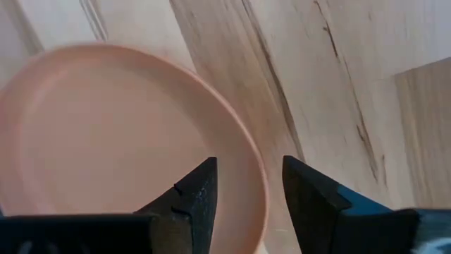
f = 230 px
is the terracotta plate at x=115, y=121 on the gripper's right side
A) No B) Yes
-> A) No
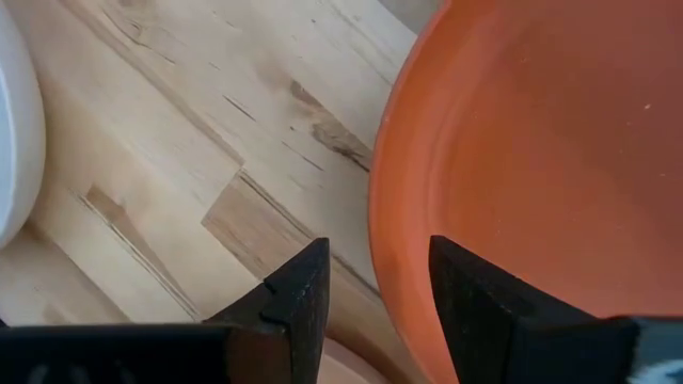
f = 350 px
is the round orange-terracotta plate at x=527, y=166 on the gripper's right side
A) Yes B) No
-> A) Yes
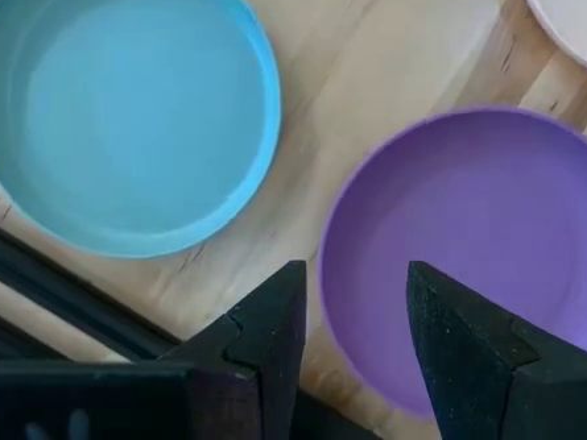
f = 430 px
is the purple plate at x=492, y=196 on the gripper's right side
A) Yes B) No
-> A) Yes
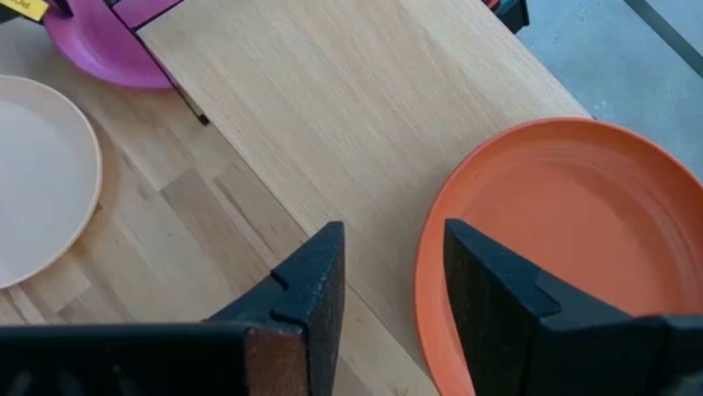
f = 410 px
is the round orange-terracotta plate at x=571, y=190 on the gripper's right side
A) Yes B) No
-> A) Yes
